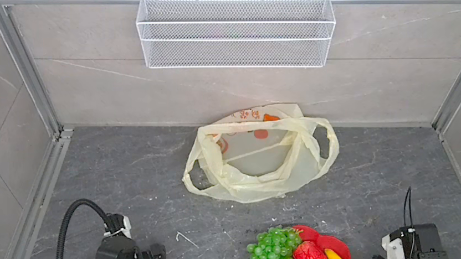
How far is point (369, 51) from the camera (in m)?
1.07
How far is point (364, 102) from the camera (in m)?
1.19
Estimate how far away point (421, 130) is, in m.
1.24
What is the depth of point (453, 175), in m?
1.18
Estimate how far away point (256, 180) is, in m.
1.04
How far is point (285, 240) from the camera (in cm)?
89.7
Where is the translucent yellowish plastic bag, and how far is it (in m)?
(263, 152), 1.161 m
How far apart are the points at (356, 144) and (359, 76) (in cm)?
19.5
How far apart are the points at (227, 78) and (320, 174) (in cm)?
36.4
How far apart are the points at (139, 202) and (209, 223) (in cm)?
19.7
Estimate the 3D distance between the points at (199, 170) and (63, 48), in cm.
48.1
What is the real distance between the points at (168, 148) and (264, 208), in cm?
34.0
